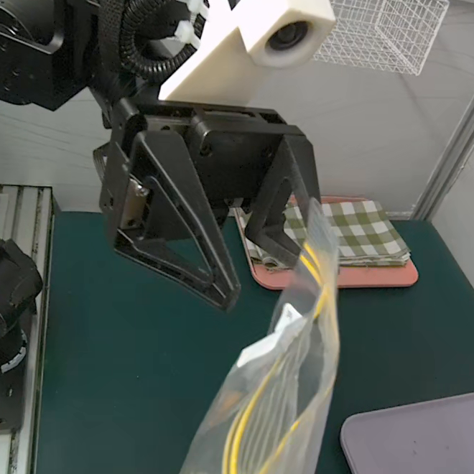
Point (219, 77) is 16.6 inches above the table.
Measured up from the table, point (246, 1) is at 18.1 inches.
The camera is 20.8 inches above the table.
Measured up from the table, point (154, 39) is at 16.6 inches.
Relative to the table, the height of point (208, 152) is 15.7 inches.
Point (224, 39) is 17.4 inches above the table.
